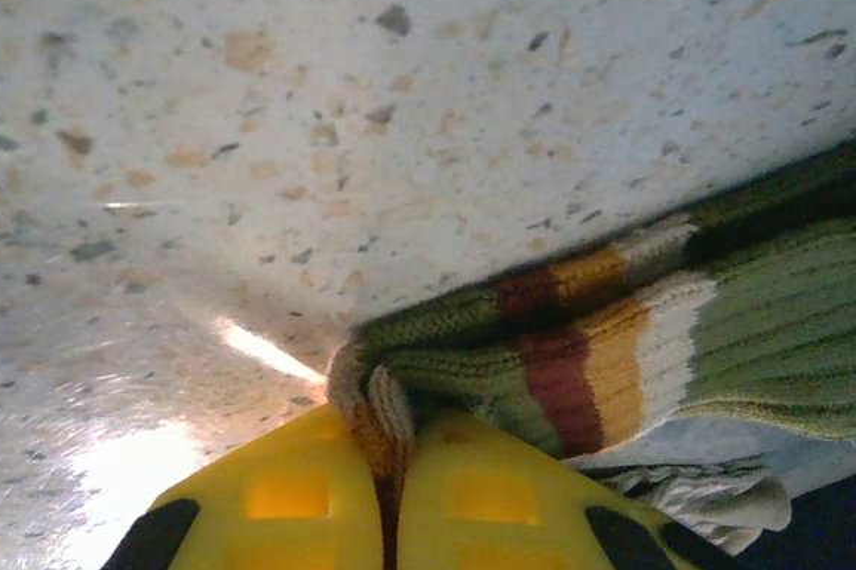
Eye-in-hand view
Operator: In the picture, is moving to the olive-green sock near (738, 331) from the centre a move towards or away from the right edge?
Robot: towards
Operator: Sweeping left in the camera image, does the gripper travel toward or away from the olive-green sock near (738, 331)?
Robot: away from
